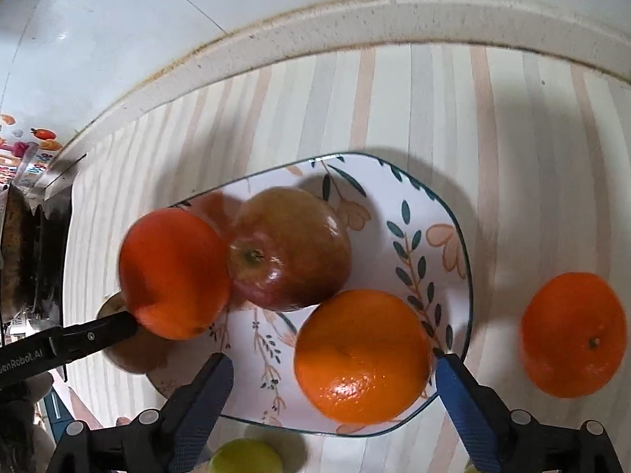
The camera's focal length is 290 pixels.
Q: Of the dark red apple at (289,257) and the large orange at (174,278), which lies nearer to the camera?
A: the dark red apple
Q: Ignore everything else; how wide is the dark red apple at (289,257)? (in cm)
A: 5.7 cm
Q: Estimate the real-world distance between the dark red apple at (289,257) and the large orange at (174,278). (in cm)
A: 7.1 cm
